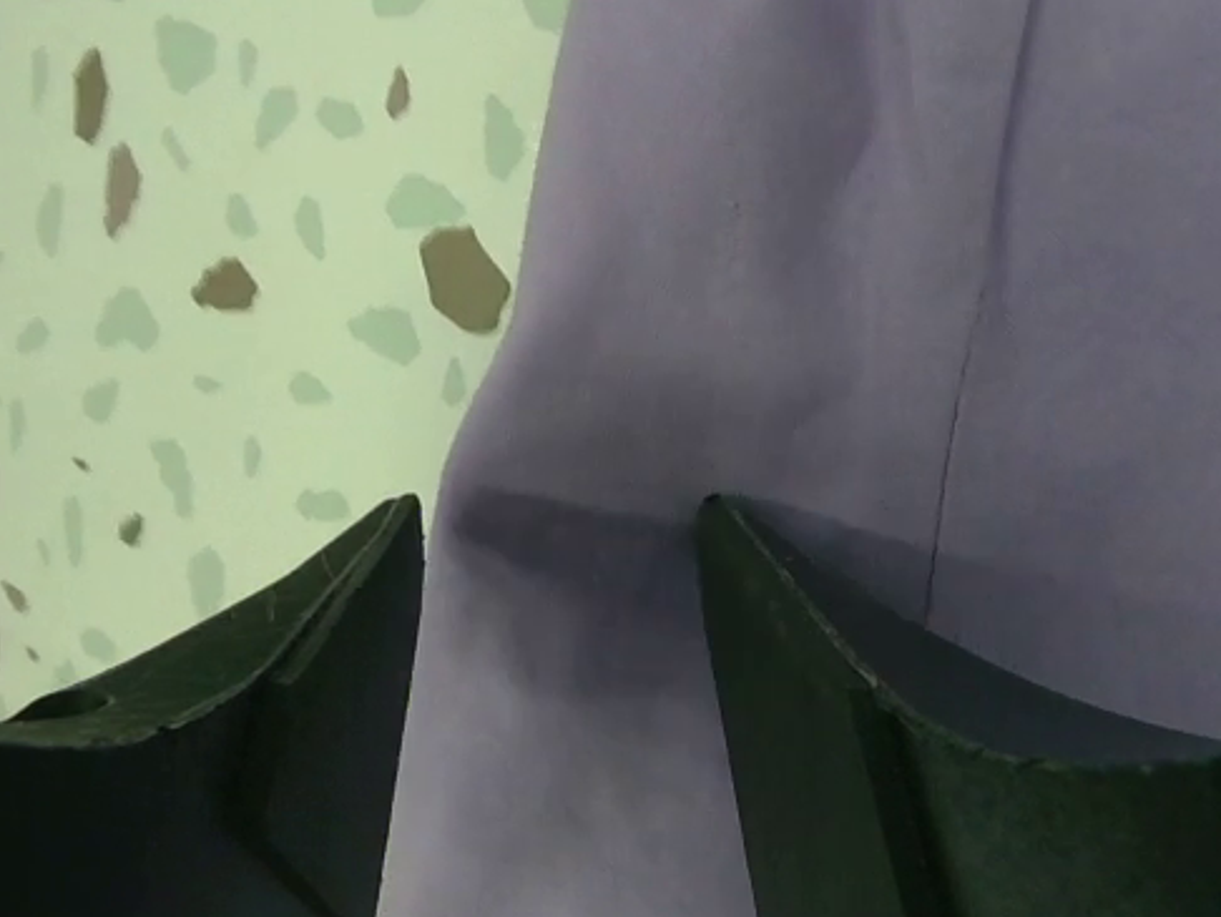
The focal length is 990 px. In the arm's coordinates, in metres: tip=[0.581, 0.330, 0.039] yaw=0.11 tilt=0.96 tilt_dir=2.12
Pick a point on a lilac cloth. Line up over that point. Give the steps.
Lilac cloth: pixel (940, 239)
Going straight down, the gripper lands at: (605, 512)
Offset right in the image ~ 0.052 m
Offset up in the image ~ 0.041 m
Image right, in the arm's axes = (cos(yaw), sin(yaw)) = (cos(0.11), sin(0.11)) = (0.994, 0.110)
Image up, in the arm's axes = (-sin(yaw), cos(yaw)) = (-0.110, 0.994)
Move = offset right * image right + offset up * image up = 0.052 * (0.994, 0.110) + 0.041 * (-0.110, 0.994) = (0.047, 0.046) m
Target = tip + move = (0.581, 0.330) + (0.047, 0.046) = (0.628, 0.376) m
Distance to move = sqrt(0.047**2 + 0.046**2) = 0.066 m
Already lined up (within 0.02 m)? 0.066 >= 0.02, so no
